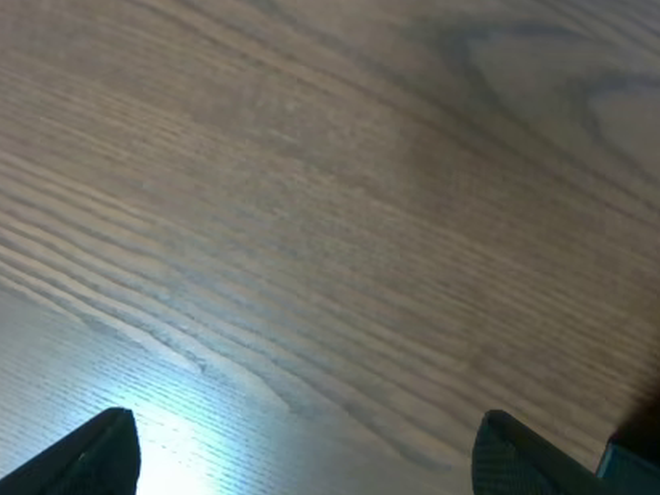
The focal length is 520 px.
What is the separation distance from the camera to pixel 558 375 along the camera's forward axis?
12.88 inches

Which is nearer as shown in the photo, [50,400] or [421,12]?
[50,400]

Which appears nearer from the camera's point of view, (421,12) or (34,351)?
(34,351)

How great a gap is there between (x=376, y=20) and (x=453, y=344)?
208 mm

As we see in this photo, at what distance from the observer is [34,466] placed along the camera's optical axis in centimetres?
6.8

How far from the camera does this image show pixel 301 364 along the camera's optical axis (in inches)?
12.60

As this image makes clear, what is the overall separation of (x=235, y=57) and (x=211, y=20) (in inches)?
1.12

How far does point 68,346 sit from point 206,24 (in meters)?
0.219

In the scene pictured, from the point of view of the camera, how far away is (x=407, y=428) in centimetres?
32.1

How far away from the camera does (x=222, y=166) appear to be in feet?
1.058

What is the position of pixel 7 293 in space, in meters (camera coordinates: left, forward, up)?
(0.201, 0.312, -0.029)

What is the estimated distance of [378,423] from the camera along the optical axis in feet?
1.053

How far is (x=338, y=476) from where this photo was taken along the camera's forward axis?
31.8cm

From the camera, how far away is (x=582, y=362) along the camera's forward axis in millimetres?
328

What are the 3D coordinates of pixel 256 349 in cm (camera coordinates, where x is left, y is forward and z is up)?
(4.6, 31.9, -6.3)

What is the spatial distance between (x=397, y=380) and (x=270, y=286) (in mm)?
97

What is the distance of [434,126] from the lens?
0.330 metres

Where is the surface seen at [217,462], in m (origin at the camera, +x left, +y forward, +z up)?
(0.069, 0.315, -0.132)

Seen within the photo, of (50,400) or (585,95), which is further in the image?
(585,95)

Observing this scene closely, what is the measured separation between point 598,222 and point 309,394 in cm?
20.9

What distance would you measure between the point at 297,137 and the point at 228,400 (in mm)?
168
